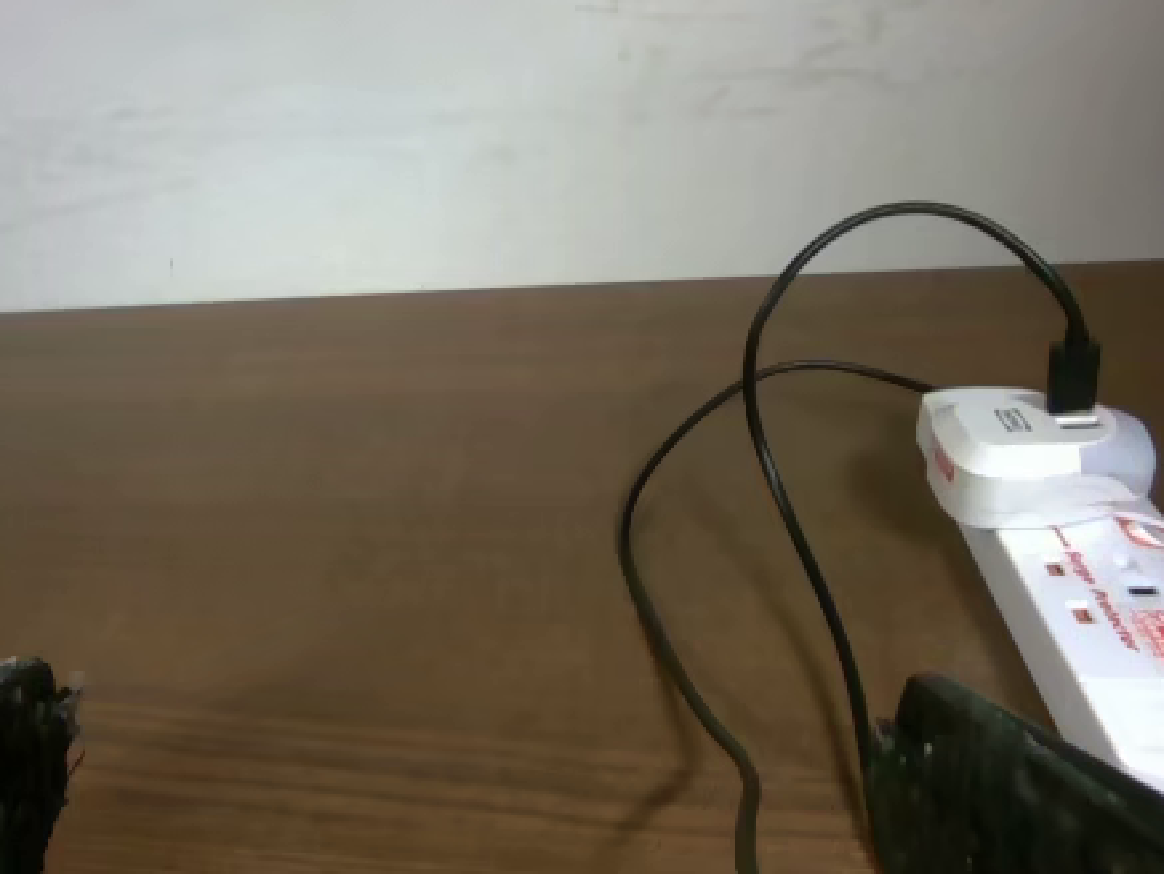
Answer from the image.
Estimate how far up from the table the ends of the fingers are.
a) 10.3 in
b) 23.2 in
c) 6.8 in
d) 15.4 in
c
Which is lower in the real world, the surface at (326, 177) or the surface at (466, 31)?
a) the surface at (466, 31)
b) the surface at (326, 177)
b
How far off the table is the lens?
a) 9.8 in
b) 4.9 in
a
